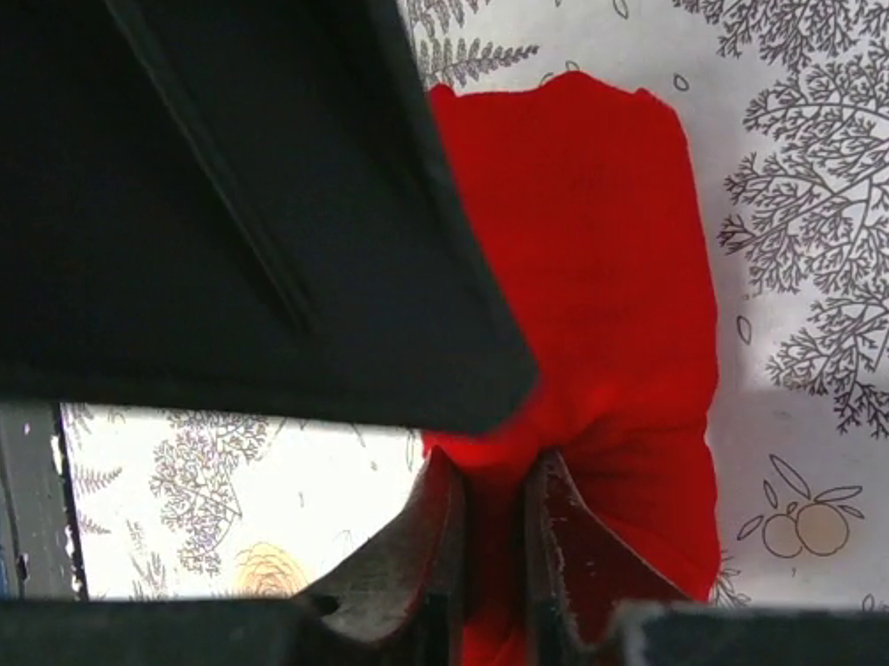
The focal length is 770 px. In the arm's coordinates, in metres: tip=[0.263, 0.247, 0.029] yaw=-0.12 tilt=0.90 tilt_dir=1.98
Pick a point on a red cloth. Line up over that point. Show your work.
Red cloth: pixel (569, 165)
Where the gripper would land: (567, 436)
Offset right in the image ~ 0.021 m
Offset up in the image ~ 0.054 m
Image right, in the arm's axes = (cos(yaw), sin(yaw)) = (cos(-0.12), sin(-0.12)) = (0.993, -0.120)
Image up, in the arm's axes = (-sin(yaw), cos(yaw)) = (0.120, 0.993)
Move = offset right * image right + offset up * image up = 0.021 * (0.993, -0.120) + 0.054 * (0.120, 0.993) = (0.027, 0.051) m
New position = tip + move = (0.263, 0.247) + (0.027, 0.051) = (0.290, 0.298) m
Distance to move = sqrt(0.027**2 + 0.051**2) = 0.058 m
Lined up already (within 0.02 m)? 0.058 >= 0.02, so no
